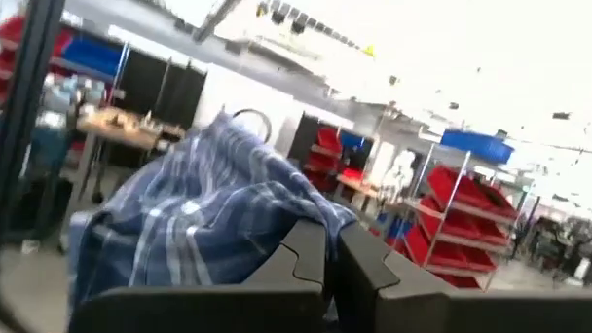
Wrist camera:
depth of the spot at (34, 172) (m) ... 2.13
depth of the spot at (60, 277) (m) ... 2.08
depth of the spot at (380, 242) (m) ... 0.08
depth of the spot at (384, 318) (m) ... 0.06
